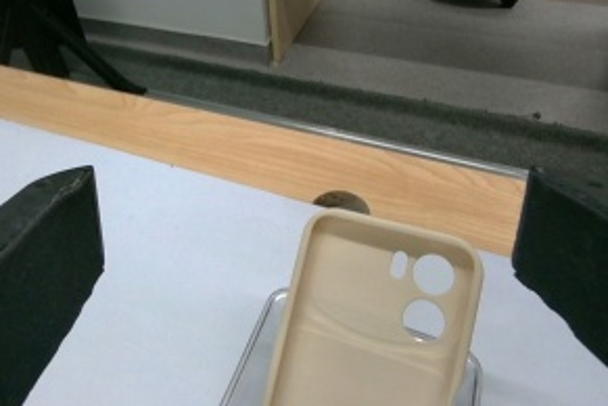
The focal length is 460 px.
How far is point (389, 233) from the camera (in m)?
0.210
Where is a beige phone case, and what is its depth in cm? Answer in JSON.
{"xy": [352, 354], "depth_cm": 20.8}
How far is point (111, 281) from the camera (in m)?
0.320
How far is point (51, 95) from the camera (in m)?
0.527
